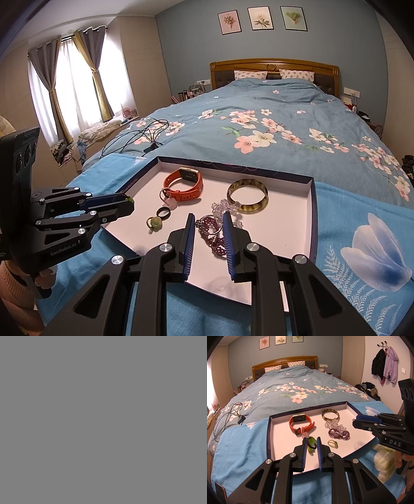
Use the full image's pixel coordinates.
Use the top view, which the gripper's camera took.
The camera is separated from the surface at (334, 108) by 86 cm.
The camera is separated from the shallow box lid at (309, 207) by 18 cm.
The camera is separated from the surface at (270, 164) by 40 cm.
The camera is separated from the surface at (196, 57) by 195 cm.
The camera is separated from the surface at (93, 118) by 188 cm.
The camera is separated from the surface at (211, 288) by 14 cm.
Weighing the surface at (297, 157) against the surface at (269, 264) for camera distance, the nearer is the surface at (269, 264).
